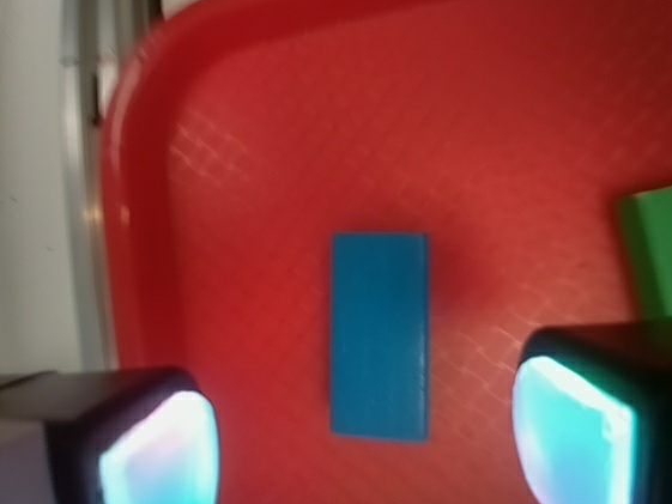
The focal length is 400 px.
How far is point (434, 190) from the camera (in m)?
0.128
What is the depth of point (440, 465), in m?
0.118
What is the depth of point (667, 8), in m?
0.122
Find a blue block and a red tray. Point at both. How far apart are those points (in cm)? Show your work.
Blue block: at (379, 335), depth ~ 11.9 cm
Red tray: at (472, 95), depth ~ 12.8 cm
Gap across the image ~ 8.2 cm
Depth gap = 12.8 - 11.9 = 0.9 cm
Distance = sqrt(gap across the image**2 + depth gap**2) = sqrt(8.2**2 + 0.9**2) = 8.2 cm
